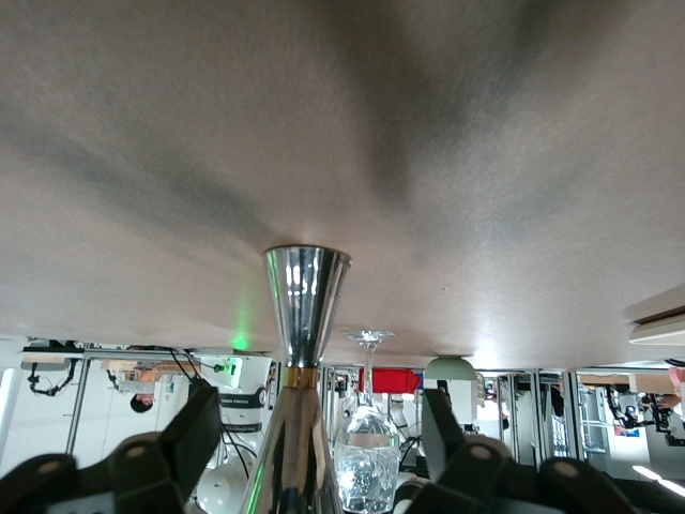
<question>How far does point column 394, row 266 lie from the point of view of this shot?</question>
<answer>around 0.199m</answer>
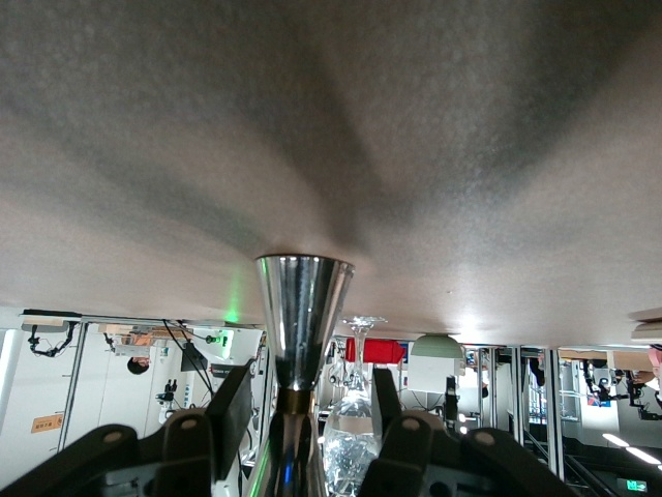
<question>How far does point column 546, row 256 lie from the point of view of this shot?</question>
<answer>around 0.126m</answer>
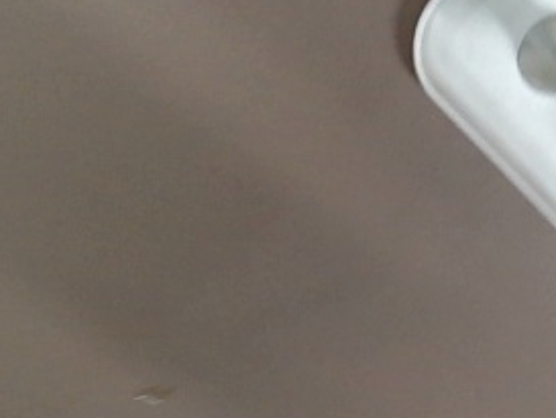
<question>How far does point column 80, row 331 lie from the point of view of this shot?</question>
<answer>around 0.441m</answer>
